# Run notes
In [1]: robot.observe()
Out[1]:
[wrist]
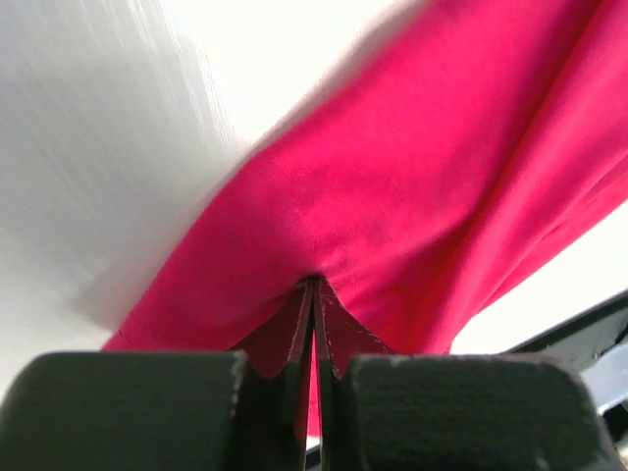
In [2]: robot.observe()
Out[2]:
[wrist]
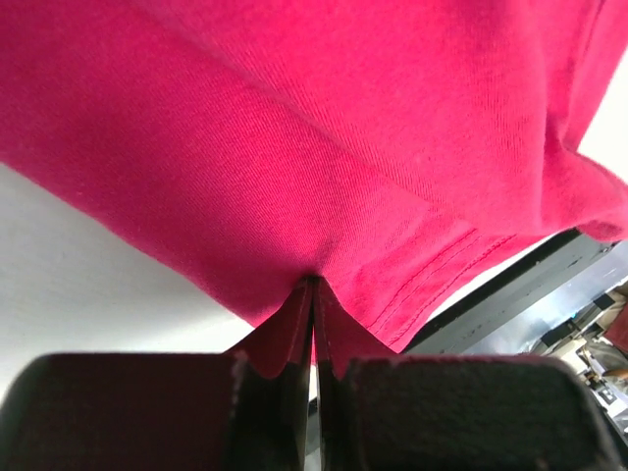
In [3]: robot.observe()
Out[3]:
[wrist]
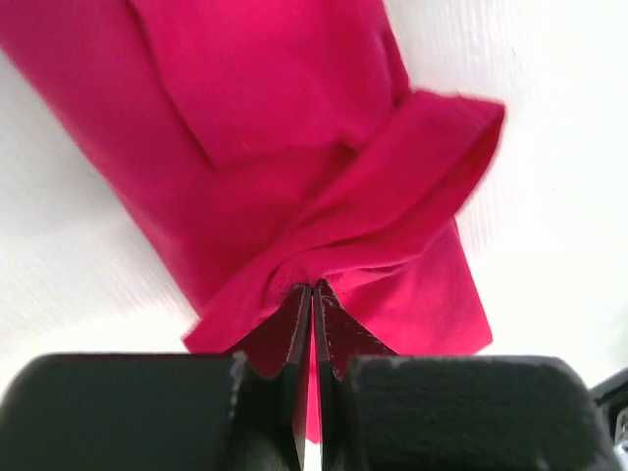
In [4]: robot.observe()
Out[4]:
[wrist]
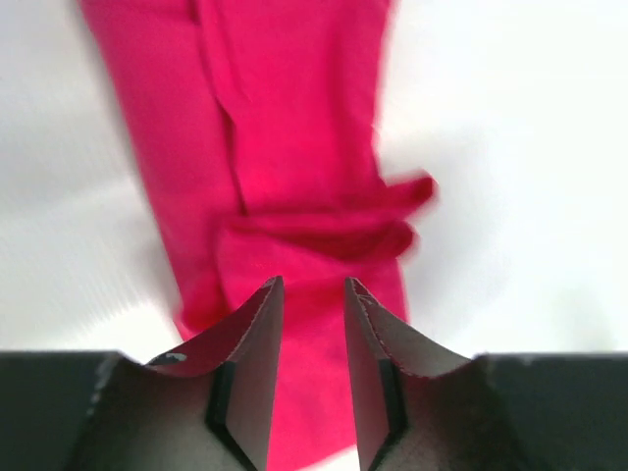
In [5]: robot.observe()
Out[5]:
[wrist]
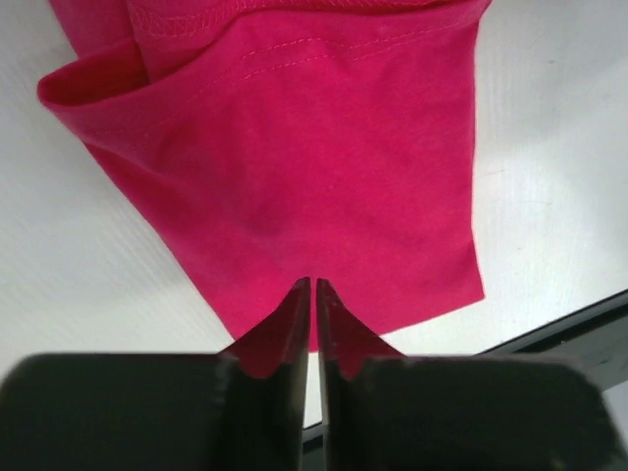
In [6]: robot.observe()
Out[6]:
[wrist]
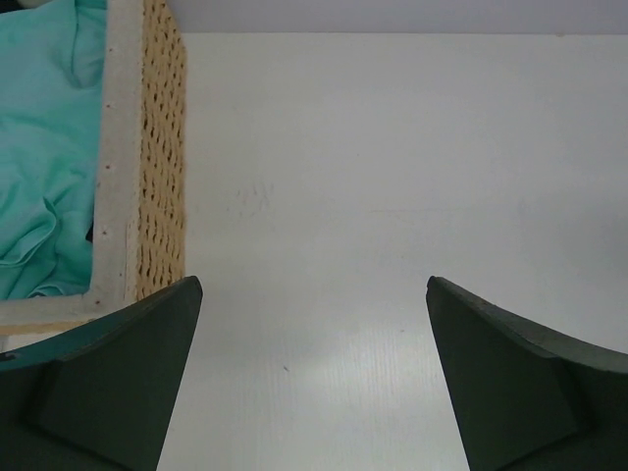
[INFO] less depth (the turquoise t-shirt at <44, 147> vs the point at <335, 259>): the turquoise t-shirt at <44, 147>
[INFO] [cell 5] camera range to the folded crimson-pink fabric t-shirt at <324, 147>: 6.5 in
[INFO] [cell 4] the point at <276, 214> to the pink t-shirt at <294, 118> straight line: 2.2 in
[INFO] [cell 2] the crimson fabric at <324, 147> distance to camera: 4.2 in
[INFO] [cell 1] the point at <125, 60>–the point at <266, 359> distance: 2.6 in
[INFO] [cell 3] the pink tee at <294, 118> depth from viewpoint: 6.4 in
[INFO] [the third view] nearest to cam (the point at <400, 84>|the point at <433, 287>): the point at <400, 84>
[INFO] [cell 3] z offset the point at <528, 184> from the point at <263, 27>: 3.8 in
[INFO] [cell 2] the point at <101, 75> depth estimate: 2.8 in
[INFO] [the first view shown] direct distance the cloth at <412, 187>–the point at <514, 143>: 1.5 in
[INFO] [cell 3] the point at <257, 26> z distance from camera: 5.8 in
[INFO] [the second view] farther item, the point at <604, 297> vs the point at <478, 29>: the point at <604, 297>
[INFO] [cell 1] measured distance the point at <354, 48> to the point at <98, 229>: 3.1 in
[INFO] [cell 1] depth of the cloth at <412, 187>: 5.0 in
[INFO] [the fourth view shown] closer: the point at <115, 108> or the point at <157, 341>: the point at <115, 108>
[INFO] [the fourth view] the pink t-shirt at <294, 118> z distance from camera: 8.6 in
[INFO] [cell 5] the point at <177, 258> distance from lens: 7.3 in
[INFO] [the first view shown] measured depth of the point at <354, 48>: 3.7 in
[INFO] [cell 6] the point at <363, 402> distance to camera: 16.1 in
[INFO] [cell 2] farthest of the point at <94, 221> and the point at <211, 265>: the point at <211, 265>
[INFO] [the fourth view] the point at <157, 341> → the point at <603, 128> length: 16.0 in
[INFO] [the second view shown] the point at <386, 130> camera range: 4.0 in
